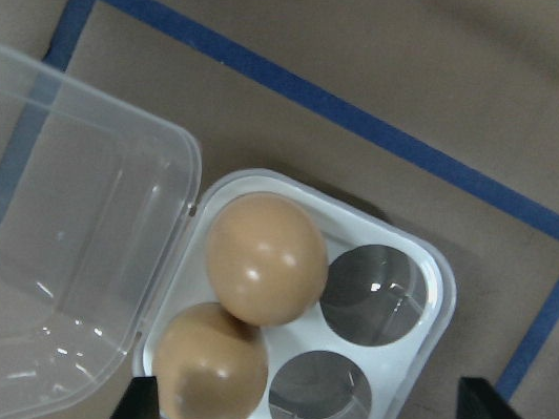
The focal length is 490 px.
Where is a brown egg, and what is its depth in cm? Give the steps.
Location: (266, 247)
Edge pixels: (266, 192), (266, 325)
Size in pixels = 325 − 192 = 133 px
True size ≈ 4.4 cm
Distance from the camera = focal length × true size / size in pixels = 490 × 4.4 / 133 = 16.2 cm
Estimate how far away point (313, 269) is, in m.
0.150
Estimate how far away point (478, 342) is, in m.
0.218
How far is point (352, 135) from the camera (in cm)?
20.5
